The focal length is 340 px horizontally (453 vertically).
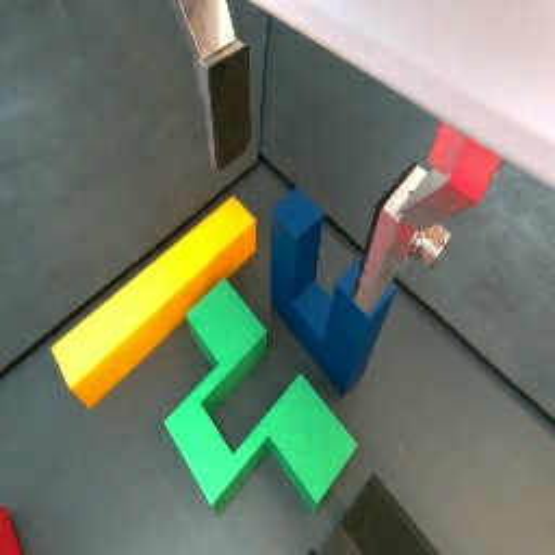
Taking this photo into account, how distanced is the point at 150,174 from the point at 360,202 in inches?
9.07

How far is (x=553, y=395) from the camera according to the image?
0.282 meters

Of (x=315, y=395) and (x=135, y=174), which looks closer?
(x=315, y=395)

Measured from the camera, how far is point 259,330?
297mm

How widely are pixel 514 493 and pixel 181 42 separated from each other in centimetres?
45.0

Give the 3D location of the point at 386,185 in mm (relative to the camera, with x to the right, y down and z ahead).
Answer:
(122, -74, 355)

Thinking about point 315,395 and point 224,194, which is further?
point 224,194

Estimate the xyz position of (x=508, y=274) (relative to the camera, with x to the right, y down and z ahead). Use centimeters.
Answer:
(21.2, -0.4, 30.0)

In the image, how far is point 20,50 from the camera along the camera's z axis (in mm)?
300

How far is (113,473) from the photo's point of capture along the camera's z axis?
0.893ft

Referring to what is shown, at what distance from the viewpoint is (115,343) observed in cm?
28.4

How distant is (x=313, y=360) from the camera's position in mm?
317

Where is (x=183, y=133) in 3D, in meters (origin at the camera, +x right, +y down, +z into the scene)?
(-0.099, -0.125, 0.383)

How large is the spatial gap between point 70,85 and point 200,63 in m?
0.283

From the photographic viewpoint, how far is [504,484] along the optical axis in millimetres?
267

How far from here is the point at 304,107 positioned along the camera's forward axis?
40.5 cm

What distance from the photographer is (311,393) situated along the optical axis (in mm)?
271

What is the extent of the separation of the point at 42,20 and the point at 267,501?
37.3cm

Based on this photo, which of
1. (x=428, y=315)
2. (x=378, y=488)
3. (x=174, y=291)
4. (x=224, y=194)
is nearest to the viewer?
(x=378, y=488)

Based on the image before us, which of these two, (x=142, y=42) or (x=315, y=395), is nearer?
(x=315, y=395)

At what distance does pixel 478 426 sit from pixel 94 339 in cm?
33.2

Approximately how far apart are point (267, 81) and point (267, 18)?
0.054m

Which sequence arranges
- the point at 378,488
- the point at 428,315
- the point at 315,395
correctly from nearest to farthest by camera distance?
the point at 378,488
the point at 315,395
the point at 428,315
